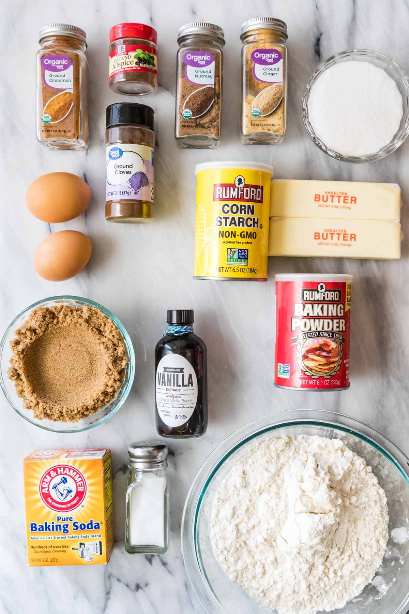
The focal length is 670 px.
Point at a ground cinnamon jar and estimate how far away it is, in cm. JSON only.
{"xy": [62, 88], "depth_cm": 60.0}
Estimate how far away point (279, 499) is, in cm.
58.9
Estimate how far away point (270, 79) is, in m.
0.604
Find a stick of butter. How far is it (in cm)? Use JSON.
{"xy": [335, 238], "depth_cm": 61.8}
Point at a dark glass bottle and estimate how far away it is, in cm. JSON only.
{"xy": [180, 378], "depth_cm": 59.1}
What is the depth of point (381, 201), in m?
0.620
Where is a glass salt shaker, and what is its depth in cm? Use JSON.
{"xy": [147, 499], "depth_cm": 60.6}
